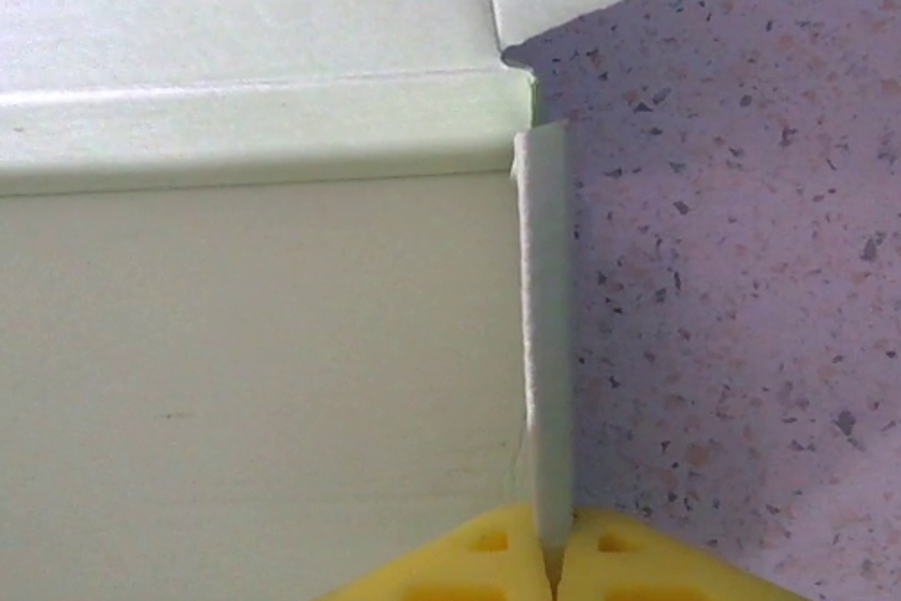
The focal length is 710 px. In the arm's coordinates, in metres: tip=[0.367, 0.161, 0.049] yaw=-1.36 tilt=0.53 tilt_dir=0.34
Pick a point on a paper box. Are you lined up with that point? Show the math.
Paper box: at (247, 103)
Going straight down, the gripper lands at: (572, 482)
Error right in the picture ~ -0.054 m
Error up in the picture ~ 0.068 m
Picture right, in the arm's axes = (cos(yaw), sin(yaw)) = (cos(-1.36), sin(-1.36)) = (0.209, -0.978)
Picture up, in the arm's axes = (-sin(yaw), cos(yaw)) = (0.978, 0.209)
Move = error right * picture right + error up * picture up = -0.054 * (0.209, -0.978) + 0.068 * (0.978, 0.209) = (0.055, 0.067) m
Target = tip + move = (0.367, 0.161) + (0.055, 0.067) = (0.422, 0.228) m
Length of the move = sqrt(0.055**2 + 0.067**2) = 0.087 m
Lined up (within 0.02 m)? 0.087 >= 0.02, so no
